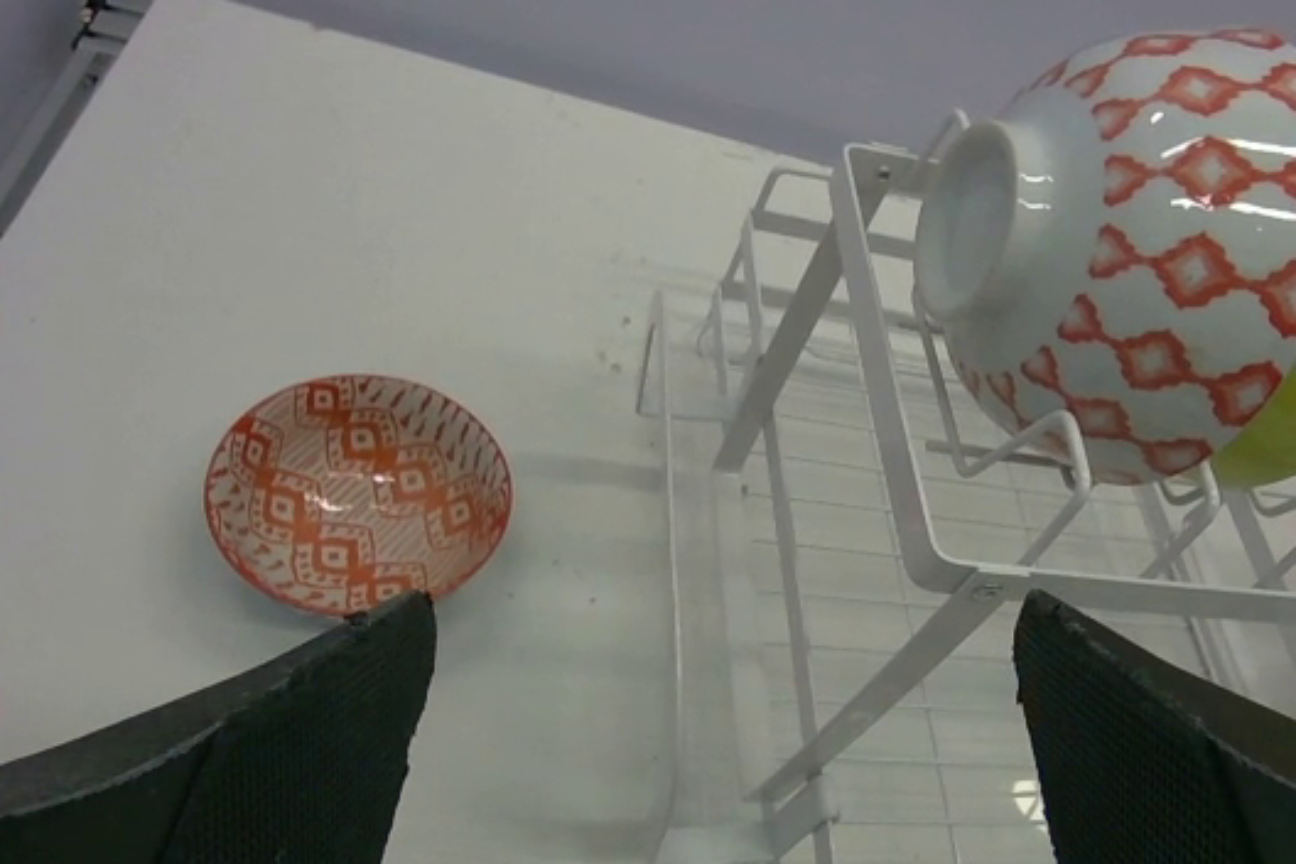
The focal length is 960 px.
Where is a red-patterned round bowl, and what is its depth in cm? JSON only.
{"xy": [354, 489], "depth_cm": 43.5}
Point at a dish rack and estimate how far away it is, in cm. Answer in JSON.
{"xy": [862, 528], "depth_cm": 53.4}
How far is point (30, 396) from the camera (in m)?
0.42
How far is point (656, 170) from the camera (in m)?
0.65
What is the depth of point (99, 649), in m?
0.38
